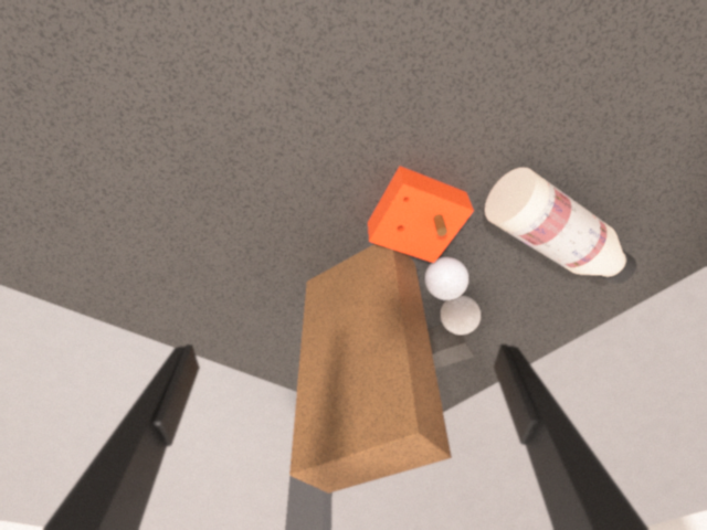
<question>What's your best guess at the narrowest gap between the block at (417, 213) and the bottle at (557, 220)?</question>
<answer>about 1.5 centimetres</answer>
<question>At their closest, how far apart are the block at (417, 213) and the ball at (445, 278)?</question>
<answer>about 1.1 centimetres</answer>
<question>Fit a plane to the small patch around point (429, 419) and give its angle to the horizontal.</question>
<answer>about 90°</answer>
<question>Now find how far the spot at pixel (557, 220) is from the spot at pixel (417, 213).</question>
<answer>about 10.5 centimetres</answer>
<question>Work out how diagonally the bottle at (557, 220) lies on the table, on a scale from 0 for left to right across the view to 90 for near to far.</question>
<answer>about 33°</answer>
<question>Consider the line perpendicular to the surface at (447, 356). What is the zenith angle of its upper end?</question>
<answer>about 1°</answer>
